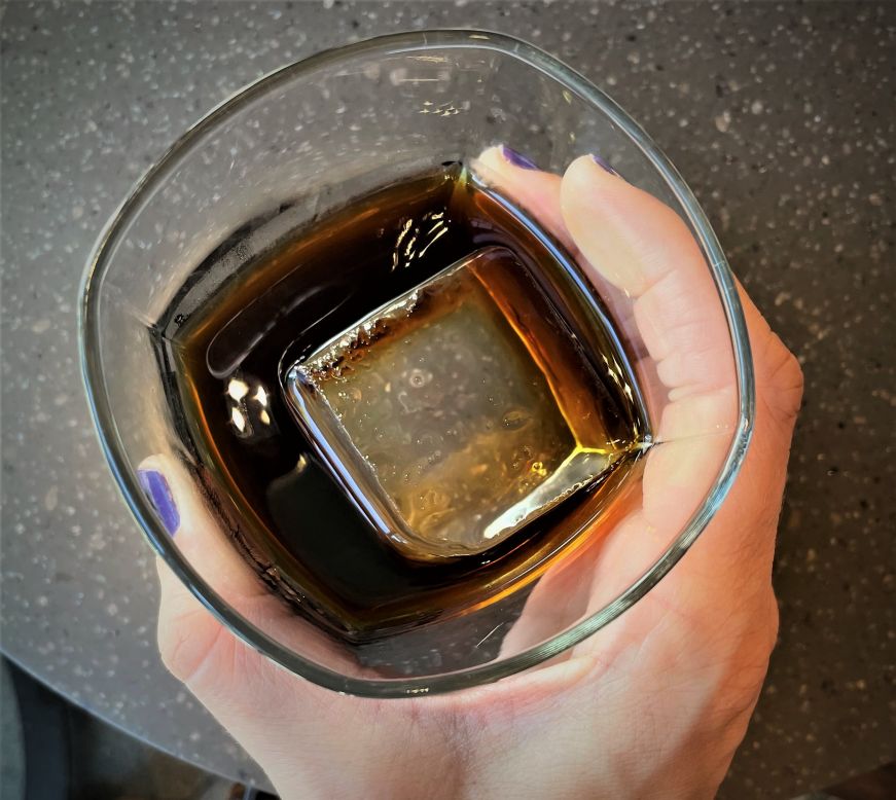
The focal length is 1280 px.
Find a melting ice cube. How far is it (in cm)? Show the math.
Pixel: (455, 408)
Opposite edges: (316, 445), (594, 374)
Size in pixels = √((594 − 316)² + (445 − 374)²) = 287 px
True size ≈ 4.5 cm
Depth = focal length × true size / size in pixels = 1280 × 4.5 / 287 = 20.1 cm
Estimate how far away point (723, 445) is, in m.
0.181
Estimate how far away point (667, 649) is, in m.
0.218
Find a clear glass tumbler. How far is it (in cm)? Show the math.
Pixel: (317, 175)
Opposite edges: (260, 82), (574, 643)
Size in pixels = √((574 − 260)² + (643 − 82)²) = 643 px
True size ≈ 9.2 cm
Depth = focal length × true size / size in pixels = 1280 × 9.2 / 643 = 18.3 cm
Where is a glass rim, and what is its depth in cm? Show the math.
Pixel: (145, 507)
Opposite edges: (104, 450), (731, 276)
Size in pixels = √((731 − 104)² + (450 − 276)²) = 651 px
True size ≈ 8.9 cm
Depth = focal length × true size / size in pixels = 1280 × 8.9 / 651 = 17.5 cm
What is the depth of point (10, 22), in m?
0.234
